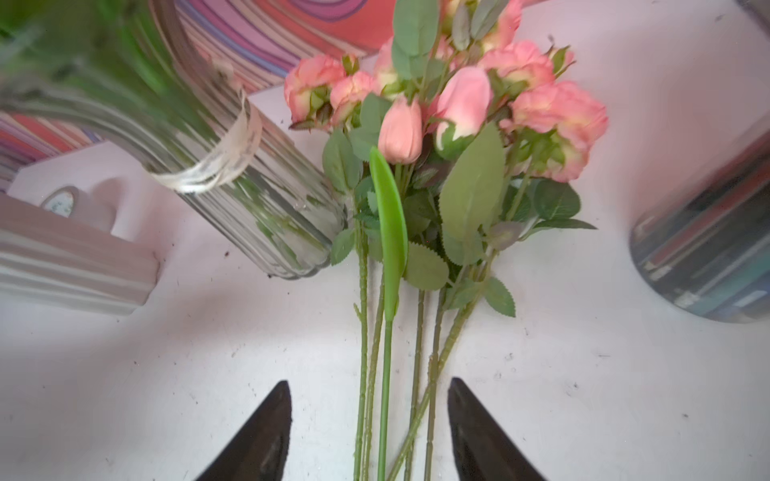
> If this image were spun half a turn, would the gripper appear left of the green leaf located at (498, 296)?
no
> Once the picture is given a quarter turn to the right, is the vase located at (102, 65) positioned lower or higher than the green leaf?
higher
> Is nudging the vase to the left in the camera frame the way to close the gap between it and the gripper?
no
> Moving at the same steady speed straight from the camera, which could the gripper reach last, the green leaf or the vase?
the green leaf
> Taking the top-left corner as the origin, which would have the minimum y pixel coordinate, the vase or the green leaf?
the vase
